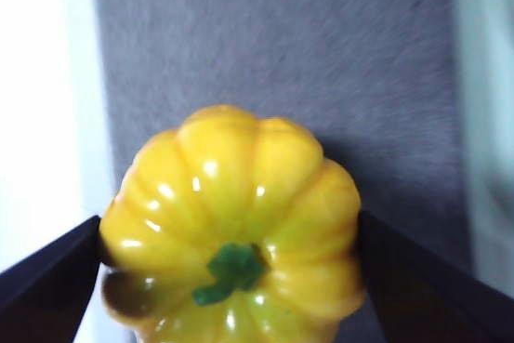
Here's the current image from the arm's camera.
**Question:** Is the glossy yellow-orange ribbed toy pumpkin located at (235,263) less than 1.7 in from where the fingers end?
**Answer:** yes

